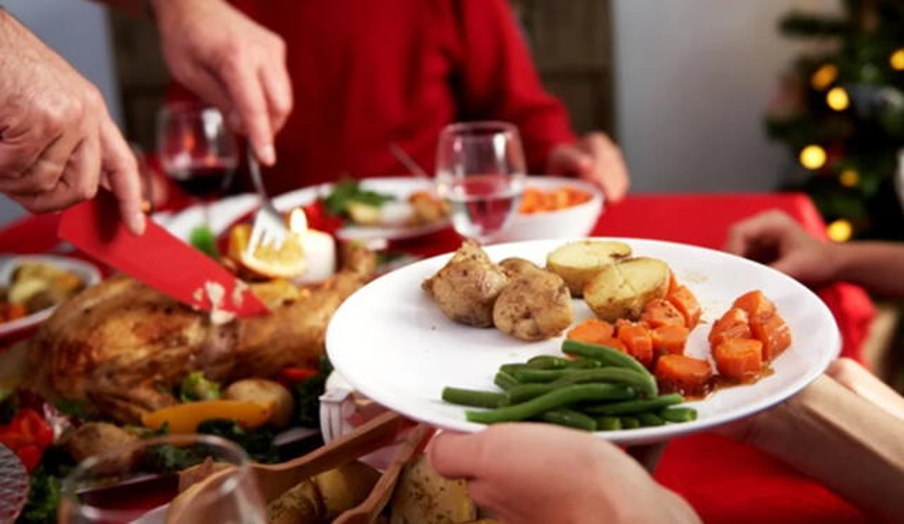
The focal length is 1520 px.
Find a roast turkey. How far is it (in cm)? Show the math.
Location: (178, 341)
Edge pixels: (31, 369), (370, 276)
Size in pixels = sqrt((370 - 31)^2 + (369 - 276)^2) = 352 px
Physical size ≈ 25.4 cm
Distance = focal length * physical size / size in pixels = 1520 * 25.4 / 352 = 109.7 cm
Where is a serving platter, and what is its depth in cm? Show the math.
Location: (471, 358)
Edge pixels: (326, 345), (835, 328)
Size in pixels = sqrt((835 - 326)^2 + (345 - 328)^2) = 509 px
Physical size ≈ 29.1 cm
Distance = focal length * physical size / size in pixels = 1520 * 29.1 / 509 = 86.9 cm
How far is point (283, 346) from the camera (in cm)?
110.8
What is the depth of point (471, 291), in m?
0.890
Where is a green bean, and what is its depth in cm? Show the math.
Location: (541, 404)
Edge pixels: (469, 420), (610, 387)
Size in pixels = sqrt((610 - 469)^2 + (420 - 387)^2) = 145 px
Physical size ≈ 7.8 cm
Distance = focal length * physical size / size in pixels = 1520 * 7.8 / 145 = 81.8 cm
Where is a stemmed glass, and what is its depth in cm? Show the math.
Location: (197, 150)
Edge pixels: (177, 103), (208, 223)
Size in pixels = sqrt((208 - 177)^2 + (223 - 103)^2) = 124 px
Physical size ≈ 12.1 cm
Distance = focal length * physical size / size in pixels = 1520 * 12.1 / 124 = 148.3 cm
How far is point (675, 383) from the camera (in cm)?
82.6
